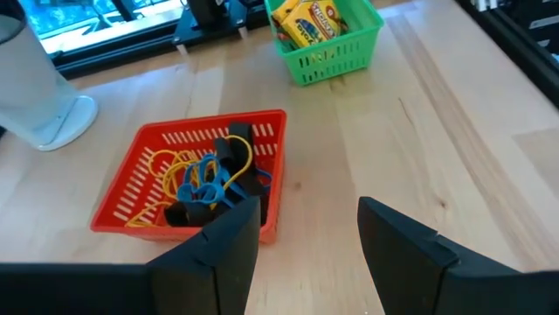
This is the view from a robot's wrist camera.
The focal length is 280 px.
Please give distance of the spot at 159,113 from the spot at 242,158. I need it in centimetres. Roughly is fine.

Around 20 cm.

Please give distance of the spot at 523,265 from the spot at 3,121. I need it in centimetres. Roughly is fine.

Around 55 cm.

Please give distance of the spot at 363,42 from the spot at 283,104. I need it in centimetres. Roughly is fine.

Around 11 cm.

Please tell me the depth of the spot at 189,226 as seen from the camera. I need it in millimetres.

That's 223 mm.

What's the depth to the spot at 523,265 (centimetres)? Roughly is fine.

19 cm or so.

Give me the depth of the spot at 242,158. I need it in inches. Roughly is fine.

Maybe 10 in.

